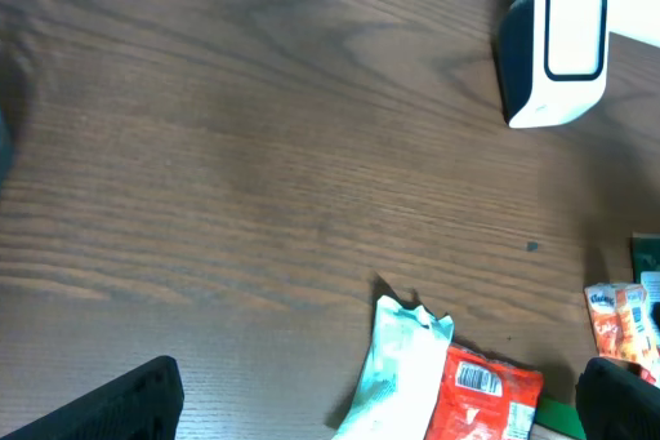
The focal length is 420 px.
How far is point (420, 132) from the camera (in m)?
0.41
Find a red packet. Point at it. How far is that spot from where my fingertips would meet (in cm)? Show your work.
Where the fingertips would meet: pixel (371, 380), depth: about 9.5 cm
Red packet: pixel (489, 392), depth: about 36.2 cm
Forward = object depth - fingertip depth = 36.2 - 9.5 = 26.7 cm
Right of the fingertips: about 10.0 cm
Down from the fingertips: about 10.5 cm
Straight-line distance = sqrt(forward^2 + right^2 + down^2) = sqrt(26.7^2 + 10.0^2 + 10.5^2) = 30.4 cm
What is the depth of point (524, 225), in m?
0.43
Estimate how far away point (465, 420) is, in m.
0.35
